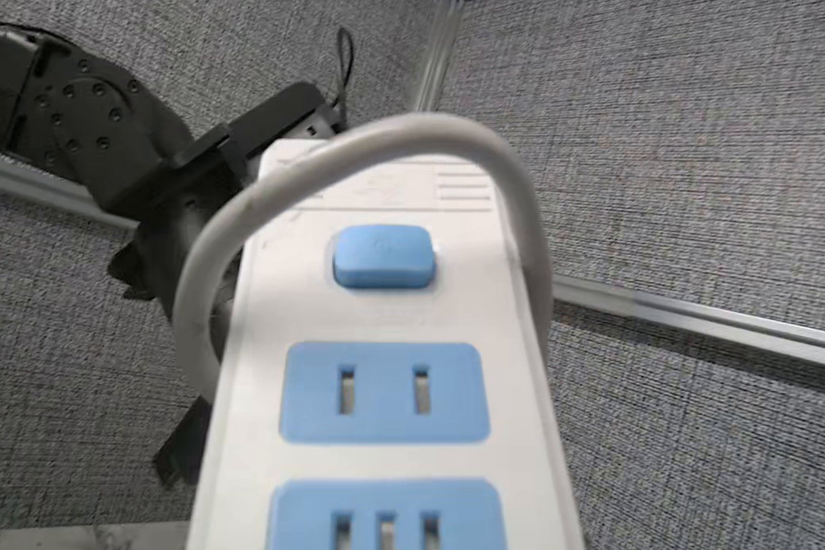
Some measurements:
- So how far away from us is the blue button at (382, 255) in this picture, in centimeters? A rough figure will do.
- The distance between the lens and the blue button at (382, 255) is 11 centimeters.
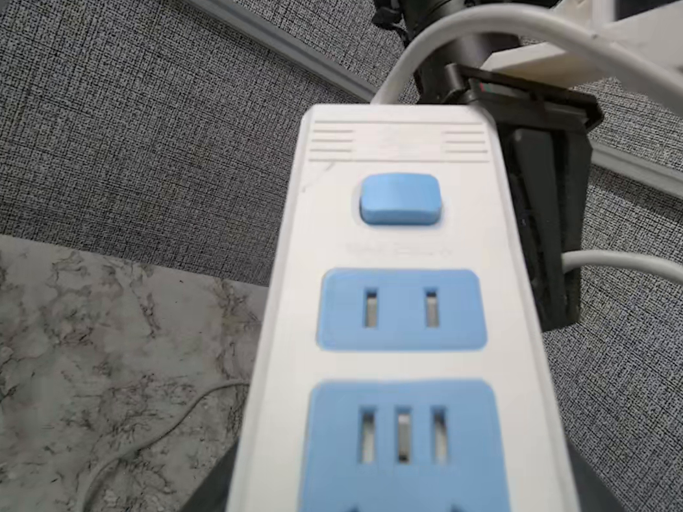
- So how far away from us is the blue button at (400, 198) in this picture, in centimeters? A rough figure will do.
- The distance between the lens and the blue button at (400, 198) is 11 centimeters.
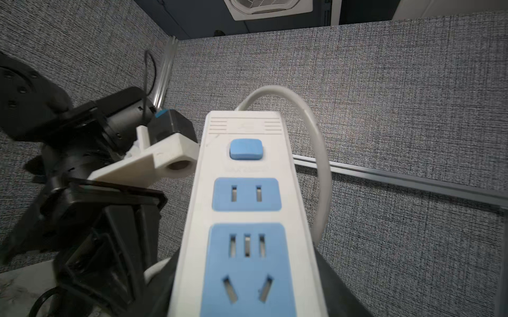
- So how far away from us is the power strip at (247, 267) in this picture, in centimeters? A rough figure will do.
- The distance between the lens and the power strip at (247, 267) is 7 centimeters.
